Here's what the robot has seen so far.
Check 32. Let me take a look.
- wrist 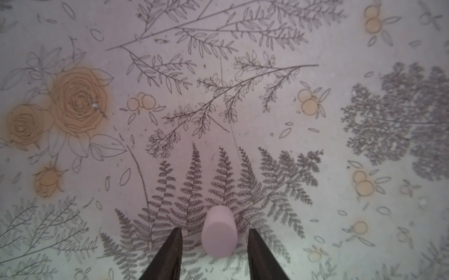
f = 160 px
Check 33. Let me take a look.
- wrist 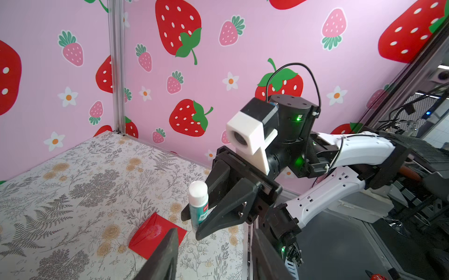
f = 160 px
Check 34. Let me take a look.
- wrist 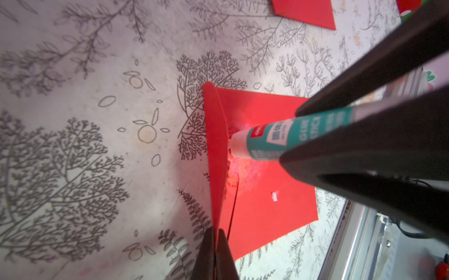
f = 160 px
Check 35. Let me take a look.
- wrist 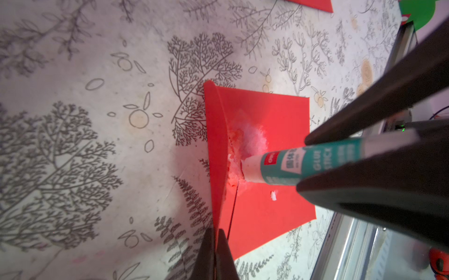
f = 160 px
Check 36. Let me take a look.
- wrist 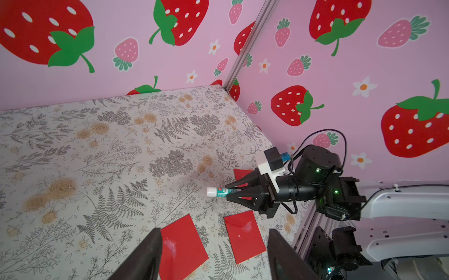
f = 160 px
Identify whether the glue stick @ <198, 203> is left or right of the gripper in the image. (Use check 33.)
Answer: Left
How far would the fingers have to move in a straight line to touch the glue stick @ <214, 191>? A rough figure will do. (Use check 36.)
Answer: Approximately 0.26 m
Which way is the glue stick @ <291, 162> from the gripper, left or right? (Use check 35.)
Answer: Right
